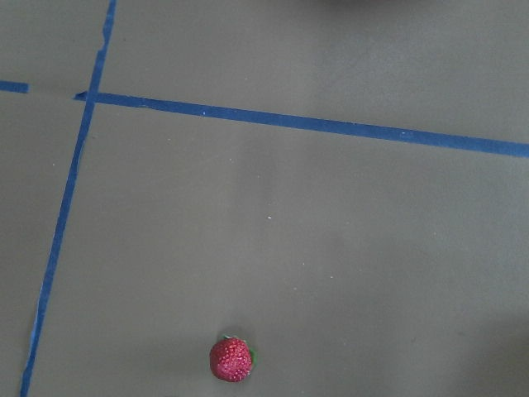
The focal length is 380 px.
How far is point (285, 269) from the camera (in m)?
0.302
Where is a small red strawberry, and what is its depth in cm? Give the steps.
Position in the image: (230, 355)
Endpoints: (210, 359), (252, 359)
Apparent size = 252 − 210 = 42 px
Actual size ≈ 3.1 cm
Depth = focal length × actual size / apparent size = 380 × 3.1 / 42 = 28.0 cm
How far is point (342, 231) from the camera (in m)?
0.297
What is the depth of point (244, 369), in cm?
28.2
